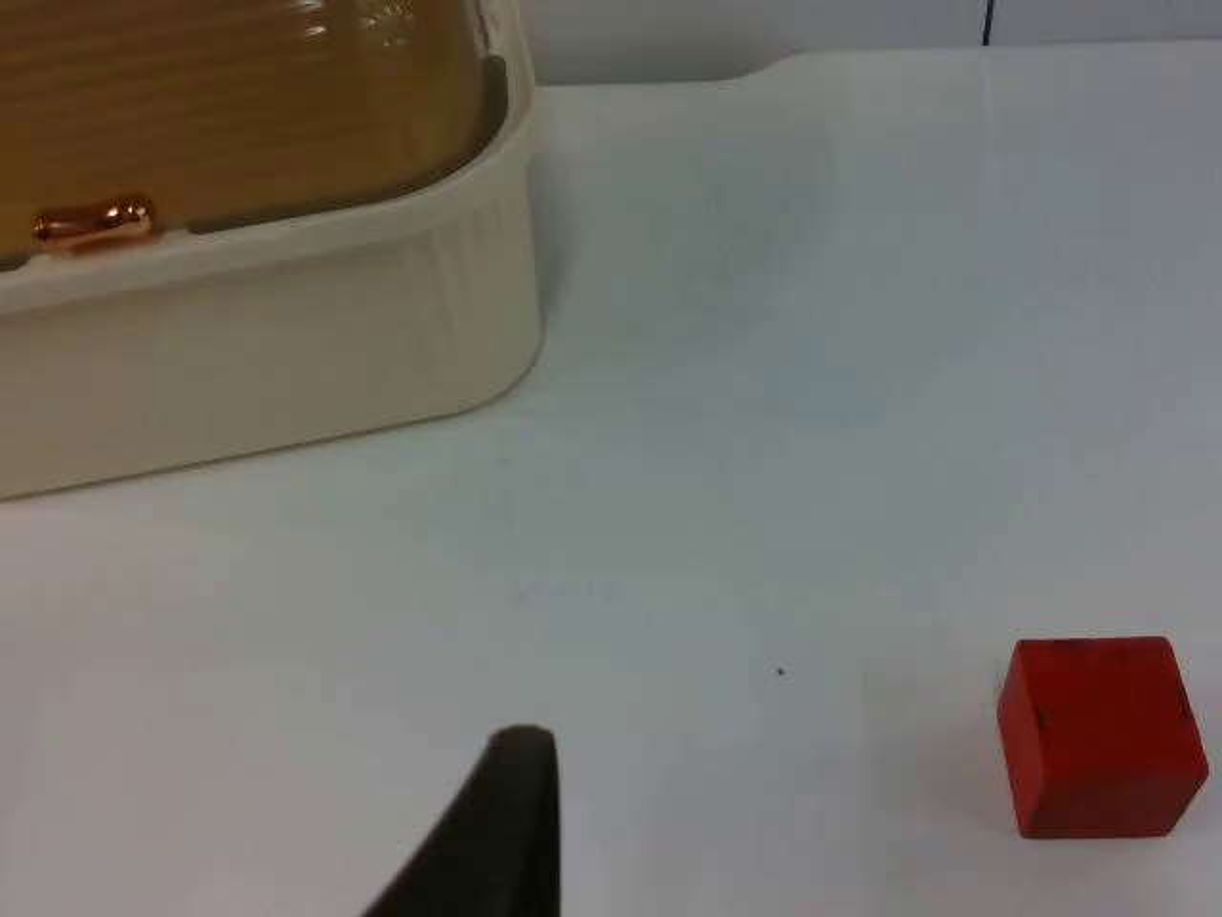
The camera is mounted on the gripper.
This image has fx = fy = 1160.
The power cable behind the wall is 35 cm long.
Which is nearer to us in this shot, the box located at <270, 363> or the red block located at <1104, 736>?

red block

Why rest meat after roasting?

To help it keep its juices

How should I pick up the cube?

Grip it squarely on two opposite sides and lift it straight up.

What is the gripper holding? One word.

Nothing

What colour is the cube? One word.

Red

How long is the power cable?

The power cable is 35 cm long.

